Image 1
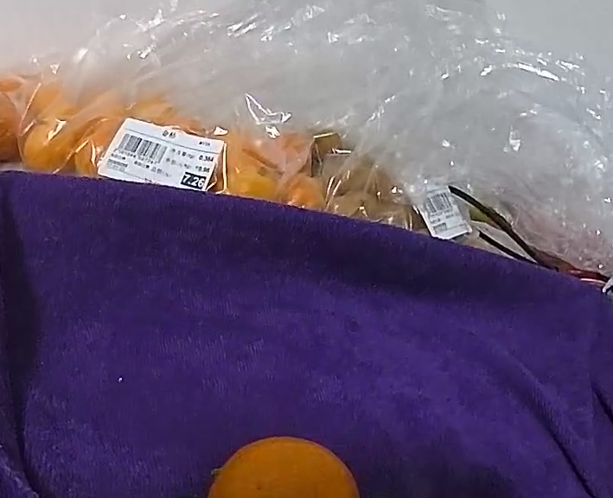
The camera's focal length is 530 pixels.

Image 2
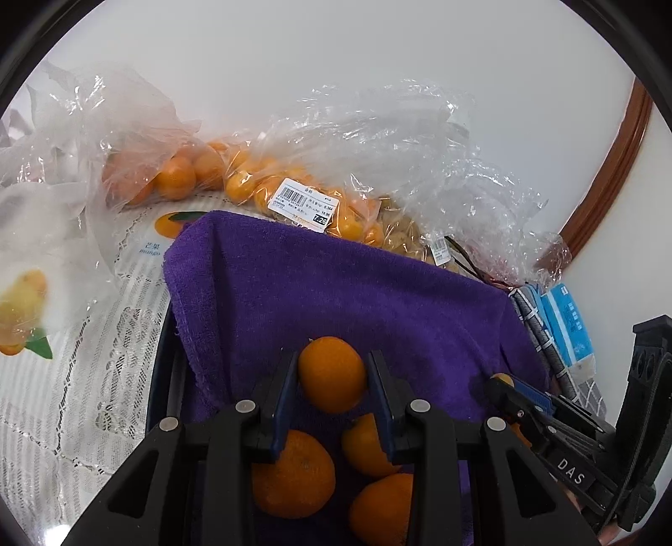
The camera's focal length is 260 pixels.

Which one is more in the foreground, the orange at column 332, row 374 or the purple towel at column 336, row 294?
the orange
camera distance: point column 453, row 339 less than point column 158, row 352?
nope
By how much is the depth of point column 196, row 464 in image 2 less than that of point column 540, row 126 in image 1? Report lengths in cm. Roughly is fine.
33 cm
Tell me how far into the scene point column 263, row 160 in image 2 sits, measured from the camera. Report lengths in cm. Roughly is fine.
23 cm
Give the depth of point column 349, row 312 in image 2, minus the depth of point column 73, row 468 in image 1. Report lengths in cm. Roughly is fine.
6 cm
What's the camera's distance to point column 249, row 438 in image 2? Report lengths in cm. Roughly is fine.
7 cm
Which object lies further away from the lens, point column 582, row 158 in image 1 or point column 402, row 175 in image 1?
point column 582, row 158 in image 1
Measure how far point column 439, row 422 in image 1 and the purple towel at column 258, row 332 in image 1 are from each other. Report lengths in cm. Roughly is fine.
8 cm
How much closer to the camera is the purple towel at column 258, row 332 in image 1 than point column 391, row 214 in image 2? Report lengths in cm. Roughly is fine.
7 cm
